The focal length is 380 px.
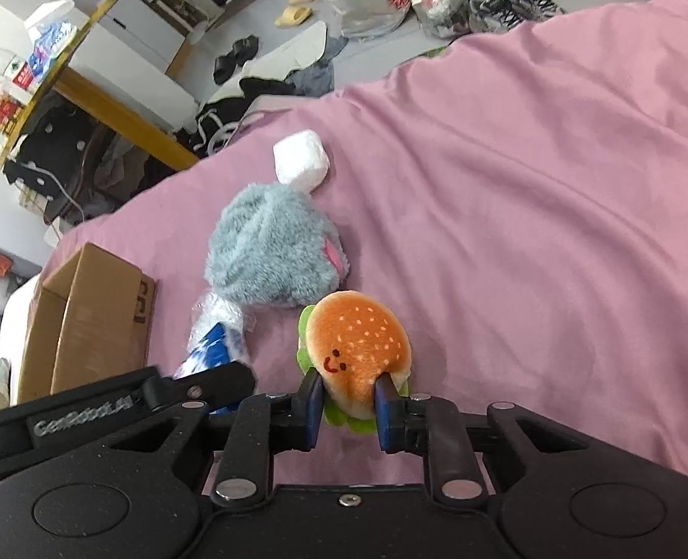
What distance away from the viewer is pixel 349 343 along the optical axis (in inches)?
5.38

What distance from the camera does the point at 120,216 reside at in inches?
18.97

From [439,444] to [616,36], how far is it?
0.918 feet

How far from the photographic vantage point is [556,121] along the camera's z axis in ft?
0.590

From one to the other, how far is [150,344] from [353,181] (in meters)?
0.251

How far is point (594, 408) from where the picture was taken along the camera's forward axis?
0.427ft

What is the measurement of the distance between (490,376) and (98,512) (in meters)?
0.164

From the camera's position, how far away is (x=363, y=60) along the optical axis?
108.4 cm

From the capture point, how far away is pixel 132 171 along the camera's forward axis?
1.408 m

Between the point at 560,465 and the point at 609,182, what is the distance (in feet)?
0.513

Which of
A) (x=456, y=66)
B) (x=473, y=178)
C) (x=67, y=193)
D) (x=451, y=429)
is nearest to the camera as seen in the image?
(x=451, y=429)

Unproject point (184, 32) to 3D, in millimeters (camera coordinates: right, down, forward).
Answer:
(-1207, -1856, 2258)

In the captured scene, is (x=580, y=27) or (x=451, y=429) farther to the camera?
(x=580, y=27)

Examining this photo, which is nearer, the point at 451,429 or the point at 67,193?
the point at 451,429

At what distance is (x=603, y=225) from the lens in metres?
0.148

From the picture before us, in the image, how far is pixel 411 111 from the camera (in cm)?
24.3

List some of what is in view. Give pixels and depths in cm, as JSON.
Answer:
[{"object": "box", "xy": [87, 317], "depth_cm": 29.4}, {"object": "burger plush", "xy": [360, 343], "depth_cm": 13.7}, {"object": "pink sheet", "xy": [545, 204], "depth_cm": 17.3}, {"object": "grey plush", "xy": [277, 256], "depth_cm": 20.6}]

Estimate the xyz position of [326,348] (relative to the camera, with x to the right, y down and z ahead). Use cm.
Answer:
(-0.6, 2.5, 13.5)
